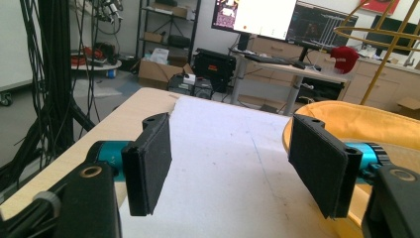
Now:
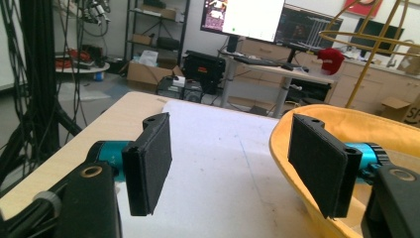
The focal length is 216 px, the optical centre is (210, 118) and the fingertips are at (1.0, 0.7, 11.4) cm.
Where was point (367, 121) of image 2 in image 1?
[383, 118]
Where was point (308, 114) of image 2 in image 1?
[321, 110]
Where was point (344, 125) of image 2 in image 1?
[358, 122]
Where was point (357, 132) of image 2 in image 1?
[372, 129]
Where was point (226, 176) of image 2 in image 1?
[238, 169]
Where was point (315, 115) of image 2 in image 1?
[327, 112]
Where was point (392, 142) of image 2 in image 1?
[409, 139]
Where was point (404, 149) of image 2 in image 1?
out of view
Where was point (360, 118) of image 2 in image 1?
[375, 115]
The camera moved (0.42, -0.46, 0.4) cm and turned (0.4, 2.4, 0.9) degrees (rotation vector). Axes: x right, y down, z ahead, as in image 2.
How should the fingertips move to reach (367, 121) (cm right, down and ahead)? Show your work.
In image 1: (383, 118)
Lens distortion: small
With the camera's turn undone = (383, 118) rotated by (-0.4, -2.4, -0.9) degrees = (369, 117)
Disparity in y = 117 − 121 = -4 px, too small to triangulate
Estimated depth ≈ 24.1 cm
Right of the camera ≈ 17.8 cm
Down from the camera ≈ 0.3 cm
Offset = (right, down, depth) − fingertips = (17.8, 0.3, 24.1) − (1.0, 0.7, 11.4) = (16.8, -0.4, 12.7) cm
If I closed now, would that point be between the fingertips? no
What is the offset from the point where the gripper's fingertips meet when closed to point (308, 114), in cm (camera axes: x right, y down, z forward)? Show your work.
In image 1: (321, 110)
Lens distortion: small
With the camera's turn undone = (321, 110) rotated by (-0.4, -2.4, -0.9) degrees = (310, 110)
Disparity in y = 110 − 114 = -4 px, too small to triangulate
Estimated depth ≈ 23.4 cm
Right of the camera = (x − centre x) × depth ÷ focal length = (308 − 210) × 23.4 ÷ 216 = 10.6 cm
Down from the camera = (y − centre y) × depth ÷ focal length = (114 − 118) × 23.4 ÷ 216 = -0.4 cm
Offset = (right, down, depth) − fingertips = (10.6, -0.4, 23.4) − (1.0, 0.7, 11.4) = (9.6, -1.1, 12.0) cm
If I closed now, would that point be between the fingertips? no
